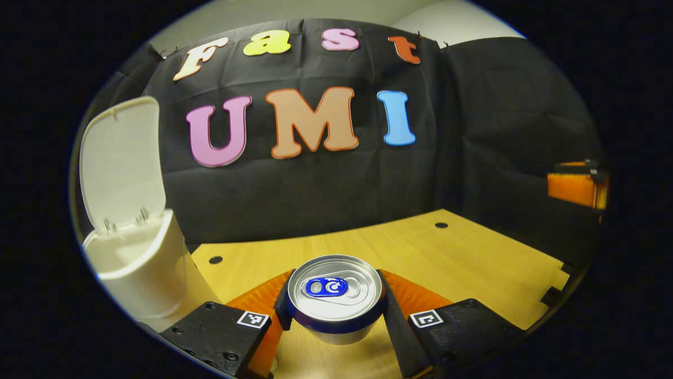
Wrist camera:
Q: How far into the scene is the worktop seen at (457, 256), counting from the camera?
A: 0.438 m
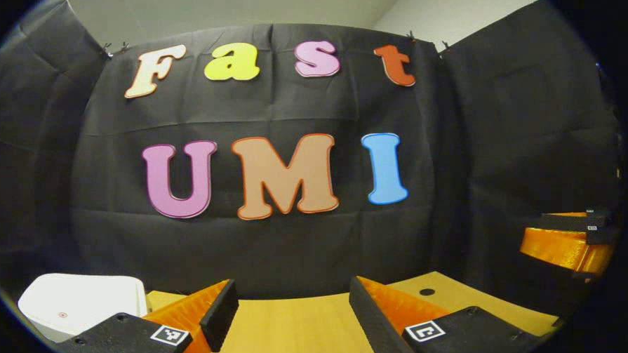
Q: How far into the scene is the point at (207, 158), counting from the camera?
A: 0.747 m
